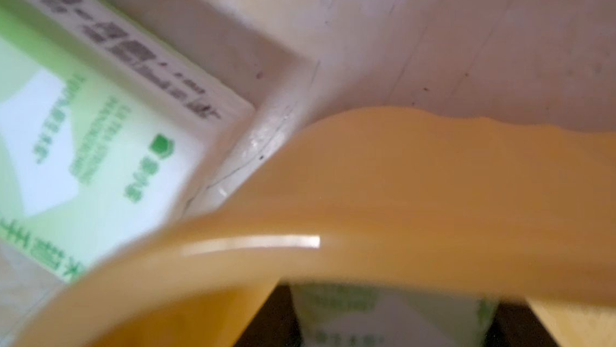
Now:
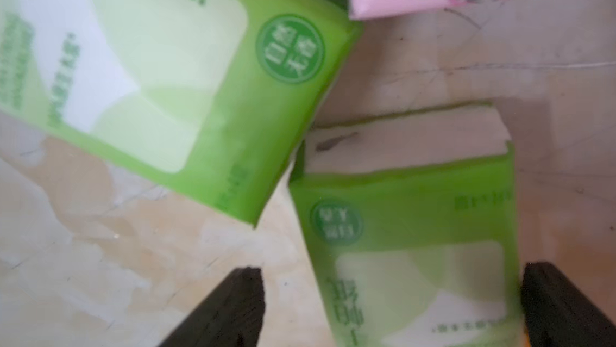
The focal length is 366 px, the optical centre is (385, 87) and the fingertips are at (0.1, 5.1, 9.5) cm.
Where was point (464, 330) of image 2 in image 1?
[57, 136]
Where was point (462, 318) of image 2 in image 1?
[41, 123]
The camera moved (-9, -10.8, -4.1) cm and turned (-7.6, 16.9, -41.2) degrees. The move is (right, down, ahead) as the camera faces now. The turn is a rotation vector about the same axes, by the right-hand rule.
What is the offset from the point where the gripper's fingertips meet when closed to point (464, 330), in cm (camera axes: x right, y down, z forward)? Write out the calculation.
Match in image 1: (57, 136)
Lens distortion: small
With the camera's turn undone = (57, 136) rotated by (7.6, -16.9, 41.2) degrees = (-130, -284)
Shift in y = -284 − 330 = -614 px
Pixels from centre = -284 − 87 = -371 px
Depth = (focal length × move down − pixels from centre × move ahead) / shift = (366 × (-10.8) − (-371) × (-4.1)) / (-614) = (-3952.8 − 1521.1) / (-614) = -5473.9 / (-614) = 8.9 cm
Right of the camera ≈ 1.9 cm
Down from the camera ≈ 5.5 cm
From the fingertips = (right, down, depth) − fingertips = (1.9, 5.5, 8.9) − (0.1, 5.1, 9.5) = (1.8, 0.4, -0.6) cm
Between the fingers? yes
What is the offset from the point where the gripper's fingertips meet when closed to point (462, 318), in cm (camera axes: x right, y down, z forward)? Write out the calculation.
Match in image 1: (41, 123)
Lens distortion: small
With the camera's turn undone = (41, 123) rotated by (7.6, -16.9, 41.2) degrees = (-145, -322)
Shift in y = -322 − 318 = -640 px
Pixels from centre = -322 − 87 = -409 px
Depth = (focal length × move down − pixels from centre × move ahead) / shift = (366 × (-10.8) − (-409) × (-4.1)) / (-640) = (-3952.8 − 1676.9) / (-640) = -5629.7 / (-640) = 8.8 cm
Right of the camera ≈ 1.8 cm
Down from the camera ≈ 5.2 cm
From the fingertips = (right, down, depth) − fingertips = (1.8, 5.2, 8.8) − (0.1, 5.1, 9.5) = (1.7, 0.1, -0.7) cm
Between the fingers? yes
